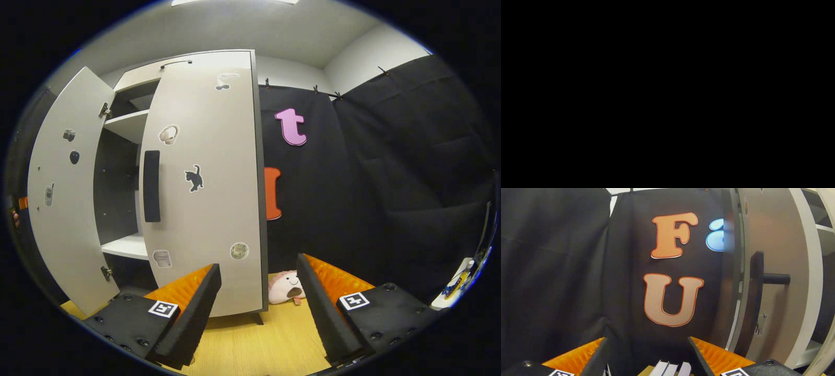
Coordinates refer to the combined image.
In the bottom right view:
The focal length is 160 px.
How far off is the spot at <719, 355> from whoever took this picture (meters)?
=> 0.109 meters
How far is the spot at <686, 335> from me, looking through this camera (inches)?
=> 32.3 inches
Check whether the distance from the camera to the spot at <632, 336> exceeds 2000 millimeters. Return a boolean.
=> false
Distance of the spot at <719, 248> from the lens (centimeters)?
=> 77.0 centimeters
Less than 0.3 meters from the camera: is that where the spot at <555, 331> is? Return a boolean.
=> false
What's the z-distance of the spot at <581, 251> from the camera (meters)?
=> 0.645 meters
